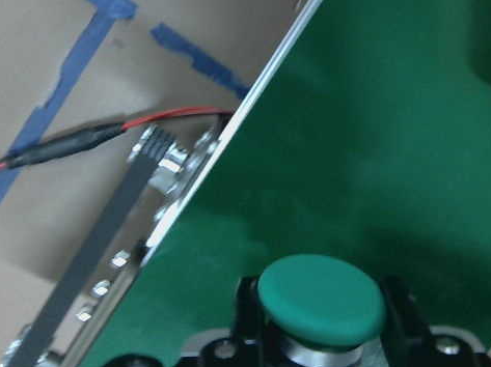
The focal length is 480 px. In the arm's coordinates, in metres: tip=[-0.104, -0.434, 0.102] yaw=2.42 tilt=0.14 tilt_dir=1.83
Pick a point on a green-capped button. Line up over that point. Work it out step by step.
Green-capped button: pixel (316, 297)
Going straight down, the gripper lands at: (320, 305)
Offset right in the picture ≈ -0.005 m
Offset up in the picture ≈ 0.014 m
Picture right, in the arm's axes = (cos(yaw), sin(yaw)) = (cos(2.42), sin(2.42)) = (-0.751, 0.661)
Picture up, in the arm's axes = (-sin(yaw), cos(yaw)) = (-0.661, -0.751)
Move = offset right · picture right + offset up · picture up = -0.005 · (-0.751, 0.661) + 0.014 · (-0.661, -0.751) = (-0.005, -0.014) m
Target = tip + move = (-0.104, -0.434) + (-0.005, -0.014) = (-0.109, -0.448) m
Length of the move = √((-0.005)² + (-0.014)²) = 0.015 m
Already lined up (within 0.02 m)? 0.015 < 0.02, so yes
